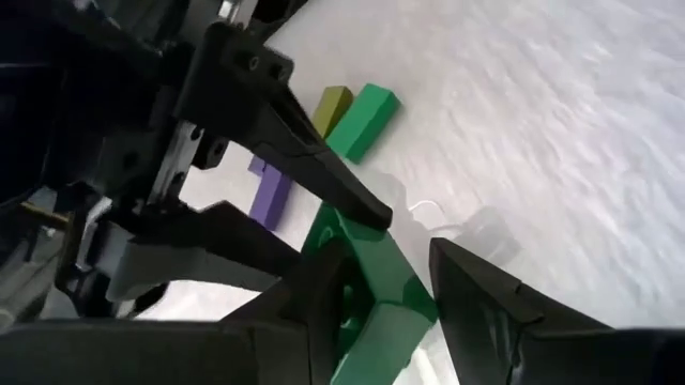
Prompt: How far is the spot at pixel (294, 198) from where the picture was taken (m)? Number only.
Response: 0.297

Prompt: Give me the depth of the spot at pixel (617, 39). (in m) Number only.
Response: 0.194

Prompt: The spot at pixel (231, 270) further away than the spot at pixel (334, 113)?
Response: No

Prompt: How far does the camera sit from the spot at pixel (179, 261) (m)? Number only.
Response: 0.122

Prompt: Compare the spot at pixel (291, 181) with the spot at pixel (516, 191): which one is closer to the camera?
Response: spot at pixel (516, 191)

